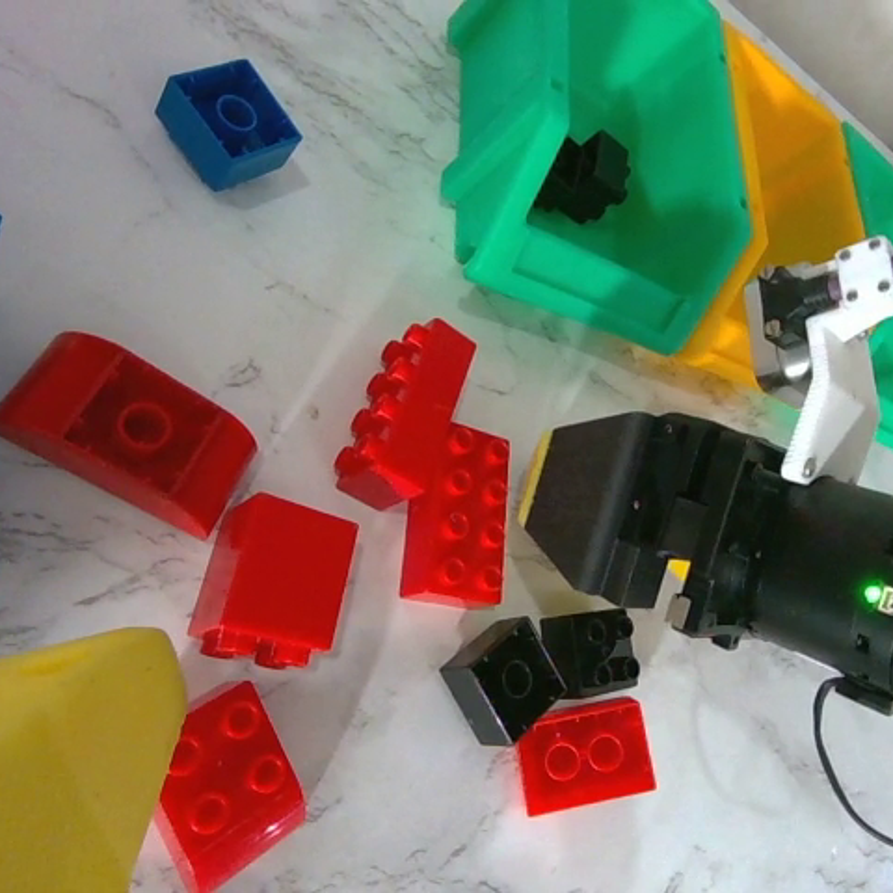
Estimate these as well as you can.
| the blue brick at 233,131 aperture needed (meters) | 0.036 |
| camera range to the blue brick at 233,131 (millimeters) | 238 |
